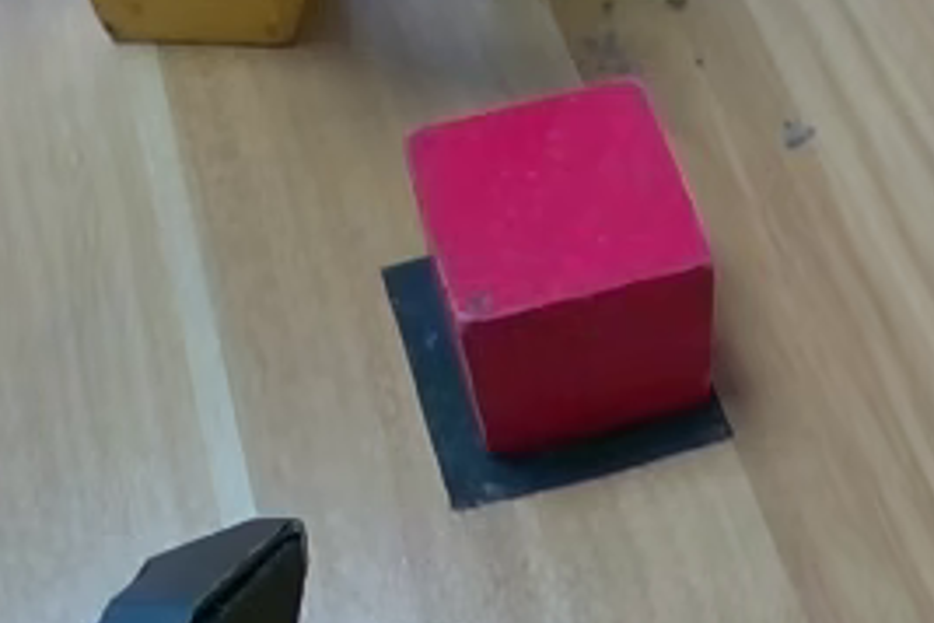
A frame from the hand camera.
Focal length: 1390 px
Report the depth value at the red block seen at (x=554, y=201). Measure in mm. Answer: About 209 mm.
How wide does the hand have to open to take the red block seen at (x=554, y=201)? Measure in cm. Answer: About 3.9 cm.
